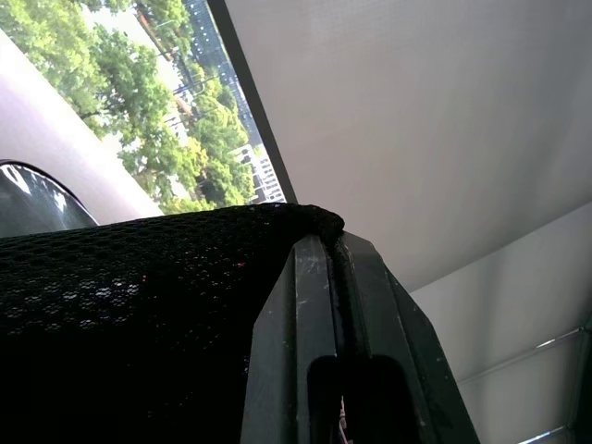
> Camera distance of pixel [565, 98]? A rough figure will do.
~83cm
> How much extra distance from the camera does pixel [277, 88] have compared with pixel [82, 209]? A rough figure will do.
~29cm
> Which has more distance from the camera: pixel [308, 72] or pixel [514, 129]?
pixel [514, 129]
> What's the distance from my viewpoint to pixel [377, 351]? A rough figure will do.
~6cm
> Work out how far pixel [508, 135] is from the camera's viewpoint. A rough figure will do.
~85cm
> Q: distance between pixel [308, 72] and pixel [508, 135]? A rough figure will do.
~50cm
